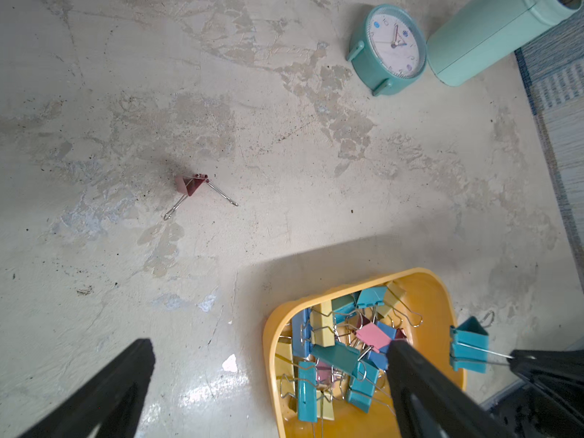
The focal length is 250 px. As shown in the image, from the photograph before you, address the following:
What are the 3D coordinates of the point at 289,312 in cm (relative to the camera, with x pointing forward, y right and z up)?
(24.3, -0.3, -8.6)

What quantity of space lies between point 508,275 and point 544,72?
18.04 inches

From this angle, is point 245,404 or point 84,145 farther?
point 245,404

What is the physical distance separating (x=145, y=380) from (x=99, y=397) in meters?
0.03

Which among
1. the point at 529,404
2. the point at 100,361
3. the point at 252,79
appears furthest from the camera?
the point at 529,404

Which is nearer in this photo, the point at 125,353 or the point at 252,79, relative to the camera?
the point at 125,353

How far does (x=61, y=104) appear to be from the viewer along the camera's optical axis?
0.773ft

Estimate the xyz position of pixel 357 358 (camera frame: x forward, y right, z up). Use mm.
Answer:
(277, 70, -141)

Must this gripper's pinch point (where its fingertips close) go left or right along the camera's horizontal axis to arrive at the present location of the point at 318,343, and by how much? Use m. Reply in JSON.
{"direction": "right", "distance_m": 0.036}

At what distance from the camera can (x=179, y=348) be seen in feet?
0.84

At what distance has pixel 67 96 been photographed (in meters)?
0.24

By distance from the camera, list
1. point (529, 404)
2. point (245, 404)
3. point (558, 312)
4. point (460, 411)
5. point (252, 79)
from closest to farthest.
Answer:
point (460, 411) < point (245, 404) < point (252, 79) < point (529, 404) < point (558, 312)

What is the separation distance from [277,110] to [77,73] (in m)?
0.23

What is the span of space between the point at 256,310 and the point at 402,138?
352 mm

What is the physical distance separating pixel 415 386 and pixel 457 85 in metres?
0.55

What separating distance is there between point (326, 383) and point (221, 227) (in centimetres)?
21.9

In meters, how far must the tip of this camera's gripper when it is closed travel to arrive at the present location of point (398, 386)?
0.05

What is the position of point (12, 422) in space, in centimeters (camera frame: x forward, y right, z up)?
(19.7, -24.2, -16.6)

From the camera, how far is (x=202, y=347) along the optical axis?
0.27 metres

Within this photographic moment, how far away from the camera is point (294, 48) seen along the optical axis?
1.188 feet

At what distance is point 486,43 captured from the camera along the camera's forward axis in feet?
1.32

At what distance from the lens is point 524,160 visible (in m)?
0.57

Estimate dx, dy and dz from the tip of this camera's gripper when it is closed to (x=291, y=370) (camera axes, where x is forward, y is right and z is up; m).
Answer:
(0.186, 0.006, -0.112)

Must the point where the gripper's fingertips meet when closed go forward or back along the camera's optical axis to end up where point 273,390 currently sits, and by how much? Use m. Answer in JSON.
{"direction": "forward", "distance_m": 0.130}

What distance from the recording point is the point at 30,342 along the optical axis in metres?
0.21

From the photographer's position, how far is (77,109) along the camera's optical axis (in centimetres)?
24.1

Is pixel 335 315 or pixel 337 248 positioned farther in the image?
pixel 337 248
